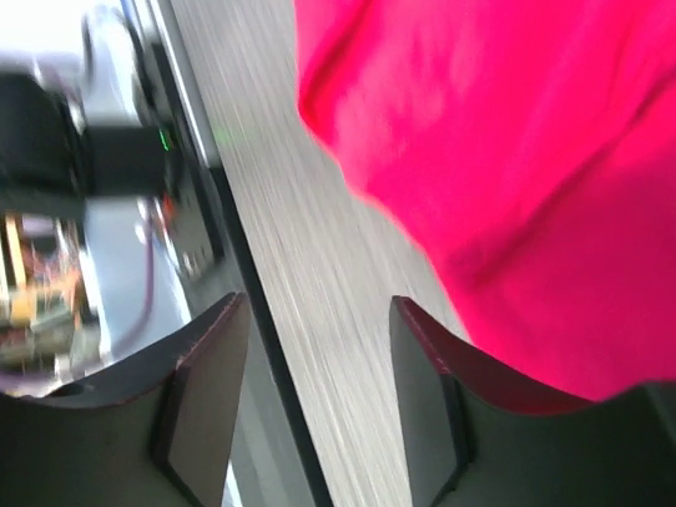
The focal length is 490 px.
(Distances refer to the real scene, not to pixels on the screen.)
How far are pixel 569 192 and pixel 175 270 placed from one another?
0.332 metres

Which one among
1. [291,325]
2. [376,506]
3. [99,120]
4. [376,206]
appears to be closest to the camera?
[376,206]

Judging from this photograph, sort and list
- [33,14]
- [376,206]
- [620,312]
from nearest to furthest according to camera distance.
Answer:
[620,312]
[376,206]
[33,14]

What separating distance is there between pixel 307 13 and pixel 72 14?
518 millimetres

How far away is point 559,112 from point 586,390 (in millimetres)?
77

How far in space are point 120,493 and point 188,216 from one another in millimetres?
306

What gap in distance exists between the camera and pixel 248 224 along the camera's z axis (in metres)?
0.300

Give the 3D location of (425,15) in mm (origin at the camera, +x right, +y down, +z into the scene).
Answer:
(29, -78, 159)

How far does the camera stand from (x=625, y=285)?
126mm

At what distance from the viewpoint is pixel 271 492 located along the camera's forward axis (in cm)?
32.1

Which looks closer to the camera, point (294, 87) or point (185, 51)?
point (294, 87)

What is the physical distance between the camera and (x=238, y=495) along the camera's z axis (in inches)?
14.59

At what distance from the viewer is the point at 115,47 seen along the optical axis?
1.566 ft

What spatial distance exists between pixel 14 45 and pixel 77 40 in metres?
0.071

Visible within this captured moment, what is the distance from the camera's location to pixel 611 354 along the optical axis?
13.1cm

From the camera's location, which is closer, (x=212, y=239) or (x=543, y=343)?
(x=543, y=343)

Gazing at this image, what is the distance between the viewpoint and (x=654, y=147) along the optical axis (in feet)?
0.382

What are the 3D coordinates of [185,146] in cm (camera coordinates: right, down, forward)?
(-11.1, -7.8, 34.9)

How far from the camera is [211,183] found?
333 millimetres

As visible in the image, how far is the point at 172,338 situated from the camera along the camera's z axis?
0.337 feet

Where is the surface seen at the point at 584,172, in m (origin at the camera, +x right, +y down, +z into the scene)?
(0.066, -0.022, 0.131)

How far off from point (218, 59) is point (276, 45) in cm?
7.3

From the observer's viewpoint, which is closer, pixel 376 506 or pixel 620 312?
pixel 620 312
